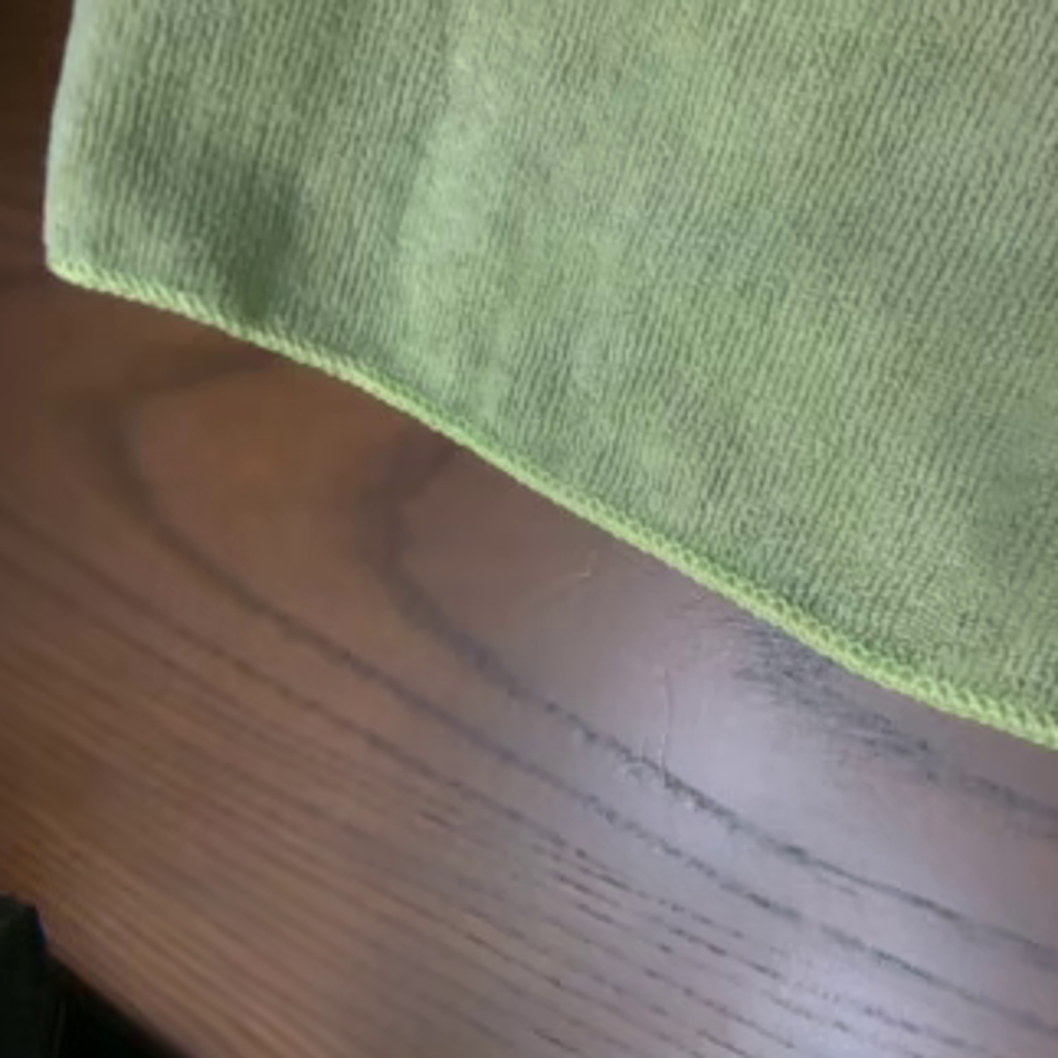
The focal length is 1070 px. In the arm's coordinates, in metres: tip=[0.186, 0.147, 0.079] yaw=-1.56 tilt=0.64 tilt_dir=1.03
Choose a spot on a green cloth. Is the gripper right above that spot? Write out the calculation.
Green cloth: at (876, 283)
Going straight down, the gripper lands at: (862, 746)
Offset right in the image ≈ 0.001 m
Offset up in the image ≈ 0.073 m
Image right, in the arm's axes = (cos(yaw), sin(yaw)) = (cos(-1.56), sin(-1.56)) = (0.011, -1.000)
Image up, in the arm's axes = (-sin(yaw), cos(yaw)) = (1.000, 0.011)
Move = offset right × image right + offset up × image up = 0.001 × (0.011, -1.000) + 0.073 × (1.000, 0.011) = (0.073, 0.000) m
New position = tip + move = (0.186, 0.147) + (0.073, 0.000) = (0.259, 0.147) m
Distance to move = √(0.073² + 0.000²) = 0.073 m
Lined up (within 0.02 m)? 0.073 ≥ 0.02, so no
